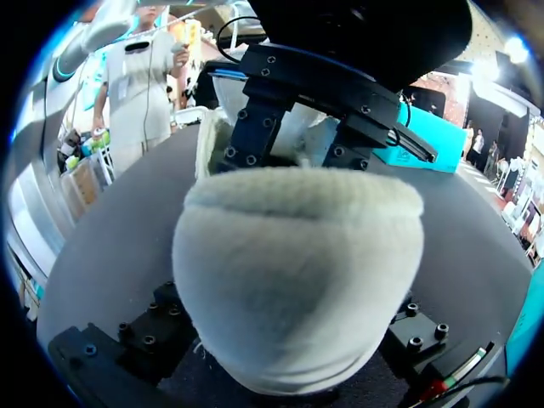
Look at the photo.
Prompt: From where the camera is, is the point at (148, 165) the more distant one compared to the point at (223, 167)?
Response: Yes.

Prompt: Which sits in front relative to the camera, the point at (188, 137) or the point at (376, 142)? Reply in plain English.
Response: Between the point at (376, 142) and the point at (188, 137), the nearer to the camera turns out to be the point at (376, 142).

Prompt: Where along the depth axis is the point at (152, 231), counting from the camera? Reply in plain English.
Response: The distance between the lens and the point at (152, 231) is 6.8 inches.

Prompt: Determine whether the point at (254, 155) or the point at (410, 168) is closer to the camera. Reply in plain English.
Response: Of the point at (254, 155) and the point at (410, 168), nearest the camera position is the point at (254, 155).

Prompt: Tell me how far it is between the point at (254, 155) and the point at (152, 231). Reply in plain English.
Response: The point at (254, 155) and the point at (152, 231) are 7.0 inches apart.

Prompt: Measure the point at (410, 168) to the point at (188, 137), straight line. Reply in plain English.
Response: The 3D distance between the point at (410, 168) and the point at (188, 137) comes to 25.8 inches.

